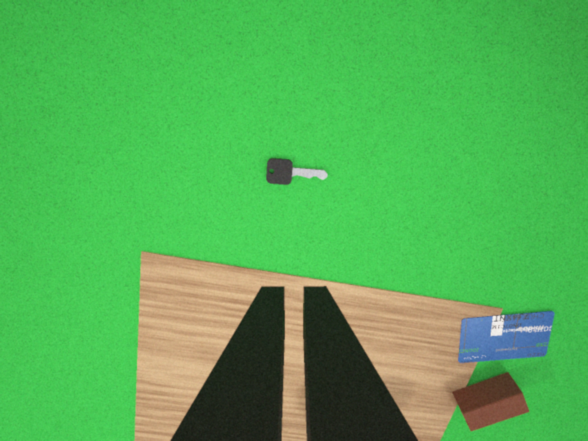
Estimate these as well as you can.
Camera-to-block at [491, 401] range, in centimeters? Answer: roughly 37 cm
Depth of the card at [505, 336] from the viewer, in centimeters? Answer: roughly 37 cm
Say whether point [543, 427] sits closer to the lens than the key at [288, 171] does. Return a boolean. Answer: false
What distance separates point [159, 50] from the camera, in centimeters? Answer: roughly 27 cm
